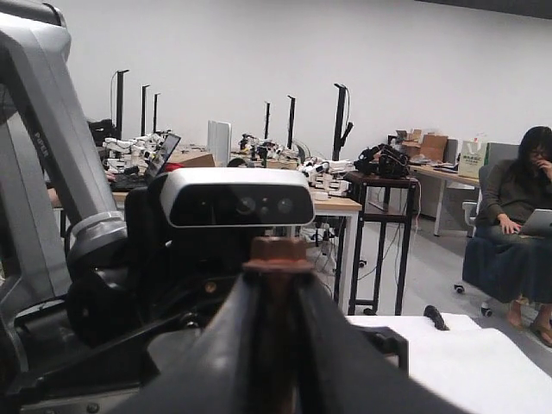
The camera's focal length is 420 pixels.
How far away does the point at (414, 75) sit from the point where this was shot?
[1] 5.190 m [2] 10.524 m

[1] 5.190 m

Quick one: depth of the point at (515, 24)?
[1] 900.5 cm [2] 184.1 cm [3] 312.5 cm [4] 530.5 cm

[4] 530.5 cm

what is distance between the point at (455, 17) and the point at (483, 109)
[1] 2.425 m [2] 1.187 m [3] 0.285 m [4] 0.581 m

[2] 1.187 m

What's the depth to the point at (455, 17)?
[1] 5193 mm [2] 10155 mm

[1] 5193 mm

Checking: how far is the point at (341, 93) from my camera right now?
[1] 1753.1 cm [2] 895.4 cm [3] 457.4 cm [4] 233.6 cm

[4] 233.6 cm

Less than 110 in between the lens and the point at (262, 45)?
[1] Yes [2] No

[2] No

